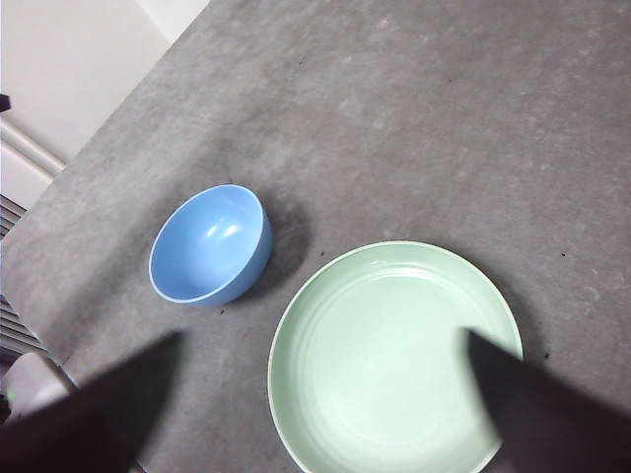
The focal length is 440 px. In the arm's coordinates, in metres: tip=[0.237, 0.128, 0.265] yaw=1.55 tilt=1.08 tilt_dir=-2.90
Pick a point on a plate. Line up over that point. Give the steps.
Plate: pixel (394, 357)
Going straight down, the gripper lands: below the image
Error right in the image: about -0.046 m
Error up in the image: about 0.087 m
Image right, in the arm's axes = (cos(yaw), sin(yaw)) = (cos(1.55), sin(1.55)) = (0.021, 1.000)
Image up, in the arm's axes = (-sin(yaw), cos(yaw)) = (-1.000, 0.021)
Move = error right * image right + error up * image up = -0.046 * (0.021, 1.000) + 0.087 * (-1.000, 0.021) = (-0.088, -0.044) m
Goal = tip + move = (0.237, 0.128) + (-0.088, -0.044) = (0.149, 0.084) m
Distance to move = sqrt((-0.088)^2 + (-0.044)^2) = 0.098 m
Already lined up (within 0.02 m)? 0.098 >= 0.02, so no
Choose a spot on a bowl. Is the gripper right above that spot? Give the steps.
Bowl: pixel (209, 244)
Going straight down, the gripper lands: below the image
Error right in the image: about -0.241 m
Error up in the image: about 0.244 m
Image right, in the arm's axes = (cos(yaw), sin(yaw)) = (cos(1.55), sin(1.55)) = (0.021, 1.000)
Image up, in the arm's axes = (-sin(yaw), cos(yaw)) = (-1.000, 0.021)
Move = error right * image right + error up * image up = -0.241 * (0.021, 1.000) + 0.244 * (-1.000, 0.021) = (-0.249, -0.236) m
Goal = tip + move = (0.237, 0.128) + (-0.249, -0.236) = (-0.012, -0.108) m
Distance to move = sqrt((-0.249)^2 + (-0.236)^2) = 0.343 m
Lined up (within 0.02 m)? 0.343 >= 0.02, so no
